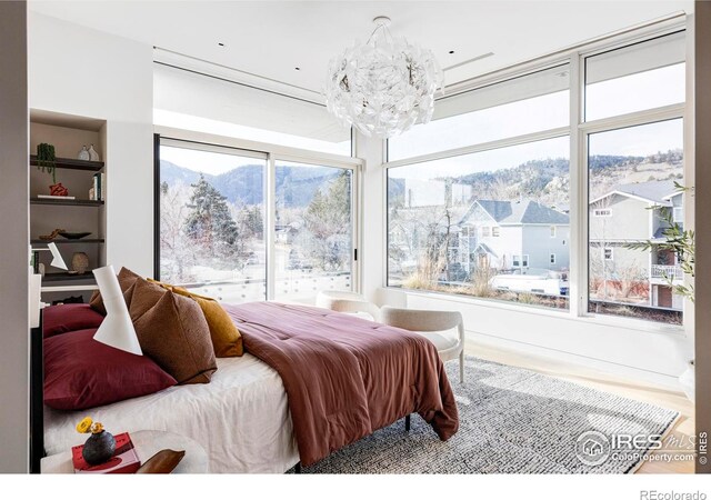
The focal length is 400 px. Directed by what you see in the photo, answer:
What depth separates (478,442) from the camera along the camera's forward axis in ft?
7.61

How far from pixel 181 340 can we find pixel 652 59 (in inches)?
173

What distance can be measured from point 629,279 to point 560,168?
126 cm

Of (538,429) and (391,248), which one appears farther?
(391,248)

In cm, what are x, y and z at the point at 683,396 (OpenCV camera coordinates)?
(254, 113, 308)

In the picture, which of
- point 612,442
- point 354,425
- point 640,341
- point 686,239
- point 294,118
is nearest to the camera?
point 354,425

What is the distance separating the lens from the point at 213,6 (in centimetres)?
310

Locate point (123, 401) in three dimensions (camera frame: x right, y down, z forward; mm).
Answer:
(-890, 583, 1527)

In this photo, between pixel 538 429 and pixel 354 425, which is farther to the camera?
pixel 538 429

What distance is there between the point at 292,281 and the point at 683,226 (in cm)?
397

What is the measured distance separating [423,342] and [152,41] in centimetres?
365

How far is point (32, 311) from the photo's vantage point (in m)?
1.11

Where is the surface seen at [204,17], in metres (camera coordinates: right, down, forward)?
(-1.23, -1.91, 3.26)

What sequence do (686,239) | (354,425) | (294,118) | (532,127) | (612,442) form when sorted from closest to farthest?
(354,425) → (612,442) → (686,239) → (532,127) → (294,118)

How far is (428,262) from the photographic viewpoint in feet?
17.6

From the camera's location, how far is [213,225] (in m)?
4.35

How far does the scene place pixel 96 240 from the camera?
3.48 meters

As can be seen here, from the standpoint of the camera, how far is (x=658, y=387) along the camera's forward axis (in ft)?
10.7

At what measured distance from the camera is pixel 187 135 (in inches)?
161

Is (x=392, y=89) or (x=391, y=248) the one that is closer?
(x=392, y=89)

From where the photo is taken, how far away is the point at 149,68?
3.80 m

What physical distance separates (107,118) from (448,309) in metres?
4.07

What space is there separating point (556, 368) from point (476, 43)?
3.12m
